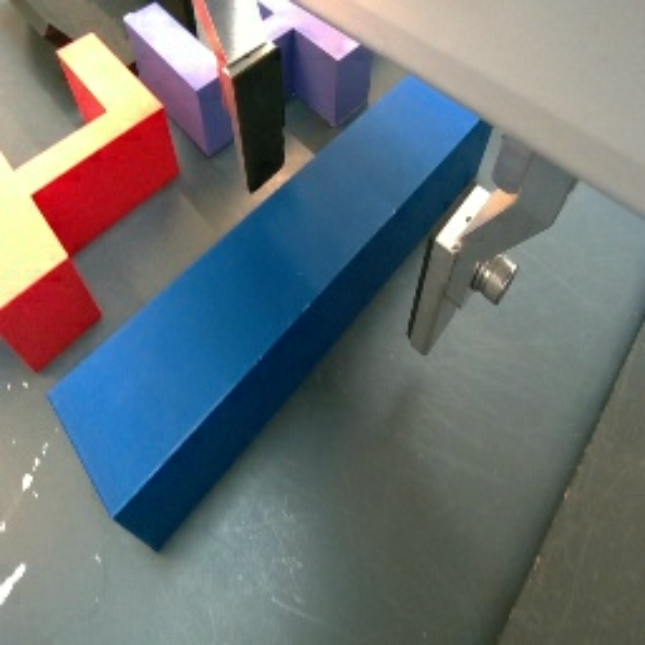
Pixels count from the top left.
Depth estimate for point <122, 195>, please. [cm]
I'd estimate 18.5 centimeters.
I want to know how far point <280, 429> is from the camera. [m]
Maybe 0.148 meters.
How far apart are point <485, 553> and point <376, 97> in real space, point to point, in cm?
I'd say 19.1 centimeters.
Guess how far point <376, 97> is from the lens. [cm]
23.5 centimeters.
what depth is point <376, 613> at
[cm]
Maybe 12.3 centimeters.
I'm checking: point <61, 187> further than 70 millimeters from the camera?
Yes.
